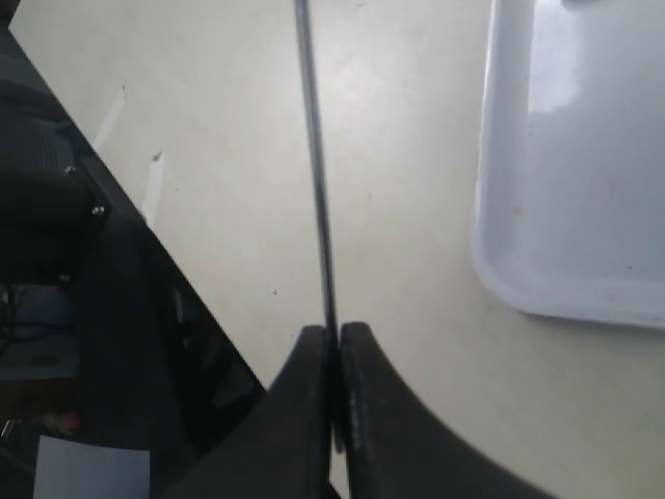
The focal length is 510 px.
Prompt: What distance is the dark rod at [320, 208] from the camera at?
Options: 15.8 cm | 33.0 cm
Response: 33.0 cm

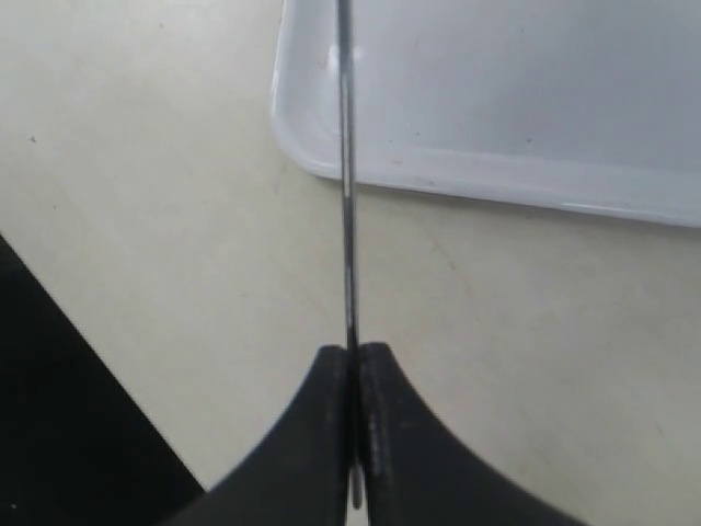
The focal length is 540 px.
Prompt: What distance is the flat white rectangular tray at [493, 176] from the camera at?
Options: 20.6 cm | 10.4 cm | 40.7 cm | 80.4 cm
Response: 20.6 cm

